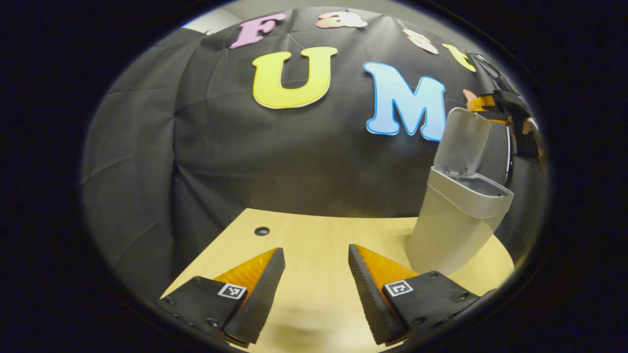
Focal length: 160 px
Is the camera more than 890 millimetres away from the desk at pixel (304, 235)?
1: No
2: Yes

1

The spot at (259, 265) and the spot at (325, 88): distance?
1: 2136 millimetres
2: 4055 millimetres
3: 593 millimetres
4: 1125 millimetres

3

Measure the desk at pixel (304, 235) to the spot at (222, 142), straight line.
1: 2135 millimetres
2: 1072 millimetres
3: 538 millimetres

3

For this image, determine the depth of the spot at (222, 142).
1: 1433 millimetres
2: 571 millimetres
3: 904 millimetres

2

